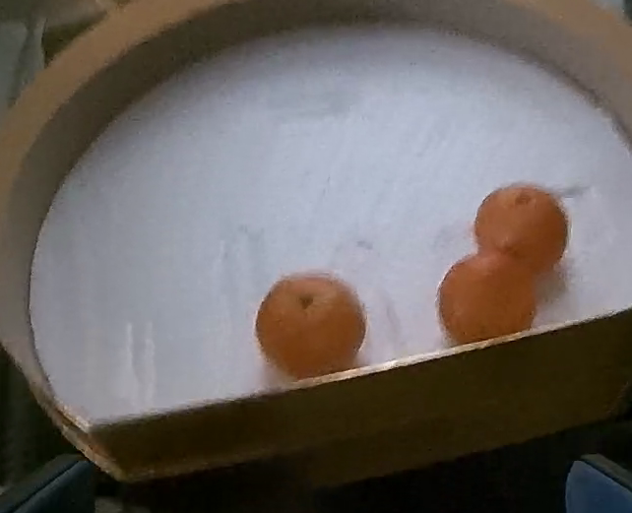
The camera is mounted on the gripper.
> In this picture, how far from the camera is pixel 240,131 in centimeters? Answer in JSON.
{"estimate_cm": 44.6}
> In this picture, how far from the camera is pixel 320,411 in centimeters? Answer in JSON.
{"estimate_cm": 26.6}
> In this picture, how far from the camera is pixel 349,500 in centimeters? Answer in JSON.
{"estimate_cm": 31.3}
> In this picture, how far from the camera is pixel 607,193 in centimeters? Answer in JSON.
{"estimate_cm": 37.7}
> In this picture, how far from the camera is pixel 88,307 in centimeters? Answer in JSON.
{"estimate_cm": 37.5}
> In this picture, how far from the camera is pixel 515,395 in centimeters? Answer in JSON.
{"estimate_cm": 27.7}
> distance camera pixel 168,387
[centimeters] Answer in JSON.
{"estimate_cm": 33.8}
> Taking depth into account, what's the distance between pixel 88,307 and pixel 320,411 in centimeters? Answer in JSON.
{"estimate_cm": 16.7}
